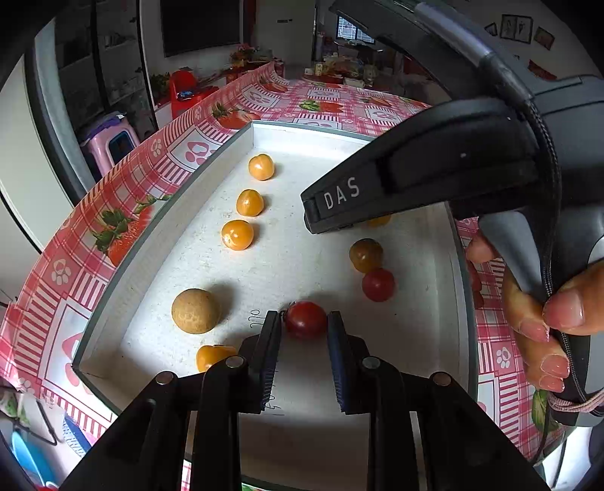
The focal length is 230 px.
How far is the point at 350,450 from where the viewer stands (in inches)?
3.52

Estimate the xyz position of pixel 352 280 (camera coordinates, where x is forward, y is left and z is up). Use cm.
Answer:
(15.2, -3.2, -1.4)

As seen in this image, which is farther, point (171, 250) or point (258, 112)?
point (258, 112)

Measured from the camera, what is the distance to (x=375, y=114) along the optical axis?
382mm

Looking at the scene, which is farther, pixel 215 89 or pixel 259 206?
pixel 215 89

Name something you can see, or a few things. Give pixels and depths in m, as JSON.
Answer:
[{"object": "tan longan", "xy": [195, 311], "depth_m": 0.109}, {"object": "white tray", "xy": [113, 280], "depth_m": 0.106}, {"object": "red cherry tomato", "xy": [306, 319], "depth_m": 0.113}]

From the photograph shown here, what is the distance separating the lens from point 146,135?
139.7 cm

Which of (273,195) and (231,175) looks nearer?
(273,195)

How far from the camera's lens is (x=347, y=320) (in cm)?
13.5

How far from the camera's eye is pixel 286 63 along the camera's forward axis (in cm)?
321.6

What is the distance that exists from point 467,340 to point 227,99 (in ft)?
1.392

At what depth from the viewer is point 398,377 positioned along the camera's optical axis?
6.6 cm

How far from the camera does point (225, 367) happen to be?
70 millimetres

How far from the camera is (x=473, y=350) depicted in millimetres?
95

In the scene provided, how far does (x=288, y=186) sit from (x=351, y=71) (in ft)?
6.199

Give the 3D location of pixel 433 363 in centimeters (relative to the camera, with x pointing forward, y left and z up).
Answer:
(11.9, -8.1, -6.6)

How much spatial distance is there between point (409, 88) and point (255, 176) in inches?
137.96

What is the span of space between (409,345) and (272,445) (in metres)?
0.098
